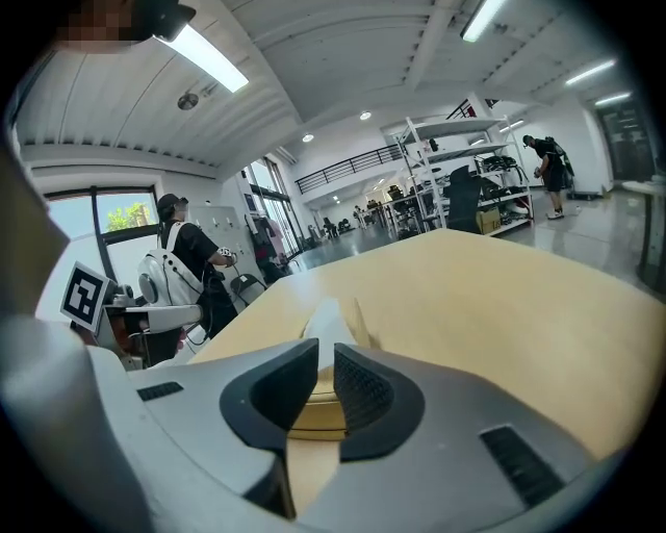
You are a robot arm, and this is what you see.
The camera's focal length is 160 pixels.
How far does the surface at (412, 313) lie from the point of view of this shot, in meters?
0.288 m.
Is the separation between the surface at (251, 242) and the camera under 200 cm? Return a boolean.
false
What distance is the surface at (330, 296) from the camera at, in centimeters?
Somewhere near 50.5 cm.
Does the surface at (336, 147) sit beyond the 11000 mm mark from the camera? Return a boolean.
false
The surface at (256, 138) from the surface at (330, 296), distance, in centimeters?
294.5 cm
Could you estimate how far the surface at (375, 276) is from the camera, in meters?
Its depth is about 0.522 m.
